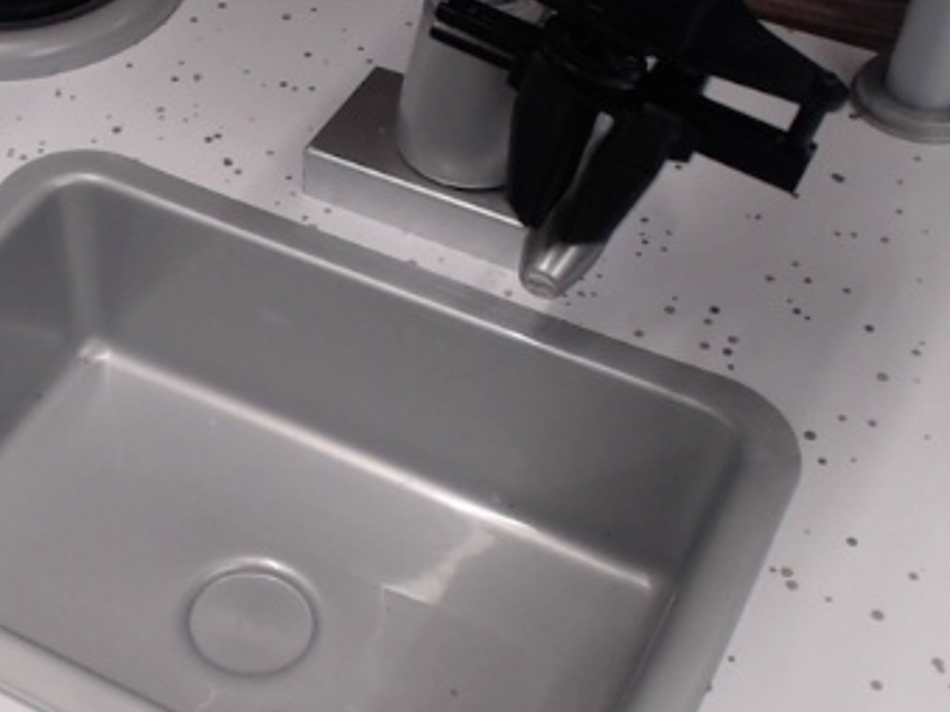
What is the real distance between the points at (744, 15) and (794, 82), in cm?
2.7
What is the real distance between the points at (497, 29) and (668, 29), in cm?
4.7
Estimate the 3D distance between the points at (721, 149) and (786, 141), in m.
0.016
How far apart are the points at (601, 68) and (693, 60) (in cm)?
2.8
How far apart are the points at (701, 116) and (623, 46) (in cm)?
2.9
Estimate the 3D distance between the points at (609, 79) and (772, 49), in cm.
3.9
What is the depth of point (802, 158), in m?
0.416
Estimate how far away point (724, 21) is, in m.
0.421
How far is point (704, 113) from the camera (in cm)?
42.3
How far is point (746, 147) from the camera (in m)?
0.422
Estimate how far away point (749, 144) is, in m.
0.421
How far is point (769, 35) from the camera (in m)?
0.419
